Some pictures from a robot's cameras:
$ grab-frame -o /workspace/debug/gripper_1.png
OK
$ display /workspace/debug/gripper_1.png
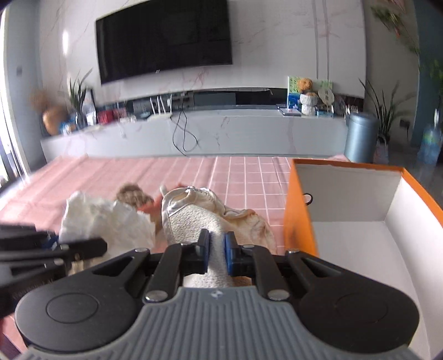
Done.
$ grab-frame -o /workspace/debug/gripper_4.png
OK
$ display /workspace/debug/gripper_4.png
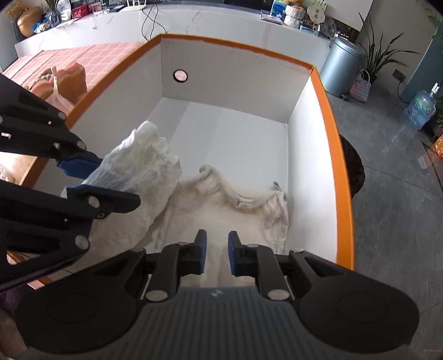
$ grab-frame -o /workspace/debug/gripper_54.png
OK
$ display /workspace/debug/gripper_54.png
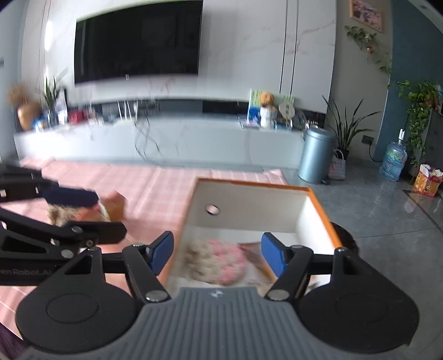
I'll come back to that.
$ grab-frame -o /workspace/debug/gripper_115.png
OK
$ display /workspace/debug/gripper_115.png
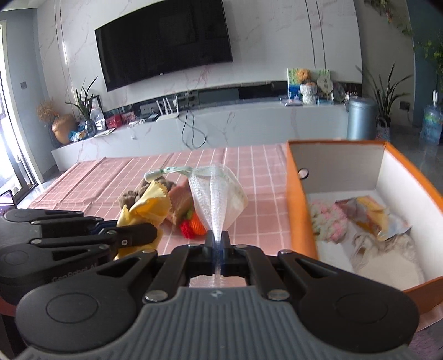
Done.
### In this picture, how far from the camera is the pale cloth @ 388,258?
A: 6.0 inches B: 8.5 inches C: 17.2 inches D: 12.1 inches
B

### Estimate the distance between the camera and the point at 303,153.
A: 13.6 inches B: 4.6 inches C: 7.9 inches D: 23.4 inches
A

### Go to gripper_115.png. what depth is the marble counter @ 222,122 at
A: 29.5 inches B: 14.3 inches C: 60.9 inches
C

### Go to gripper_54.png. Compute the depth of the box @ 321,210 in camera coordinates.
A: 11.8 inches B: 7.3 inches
A

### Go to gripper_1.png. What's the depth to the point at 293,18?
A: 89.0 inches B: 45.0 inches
B

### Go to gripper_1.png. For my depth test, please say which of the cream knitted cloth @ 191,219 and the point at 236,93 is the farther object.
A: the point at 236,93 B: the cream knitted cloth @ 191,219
A

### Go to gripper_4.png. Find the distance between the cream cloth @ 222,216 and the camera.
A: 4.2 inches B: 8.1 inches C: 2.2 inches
B

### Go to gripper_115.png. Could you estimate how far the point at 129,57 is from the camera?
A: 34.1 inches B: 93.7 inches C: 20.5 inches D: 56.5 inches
D

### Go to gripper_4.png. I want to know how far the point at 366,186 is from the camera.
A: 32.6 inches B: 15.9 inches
A

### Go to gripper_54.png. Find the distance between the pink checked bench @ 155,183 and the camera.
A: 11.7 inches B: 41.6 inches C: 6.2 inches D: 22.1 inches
D

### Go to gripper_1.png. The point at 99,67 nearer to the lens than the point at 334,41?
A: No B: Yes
A

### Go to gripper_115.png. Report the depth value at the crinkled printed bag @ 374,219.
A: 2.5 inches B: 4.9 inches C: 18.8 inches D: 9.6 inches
D

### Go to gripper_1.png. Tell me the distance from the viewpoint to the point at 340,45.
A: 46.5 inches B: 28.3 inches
A

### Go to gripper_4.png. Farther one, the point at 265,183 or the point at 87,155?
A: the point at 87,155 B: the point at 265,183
B

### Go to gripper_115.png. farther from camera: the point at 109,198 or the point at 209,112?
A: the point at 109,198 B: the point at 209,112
B

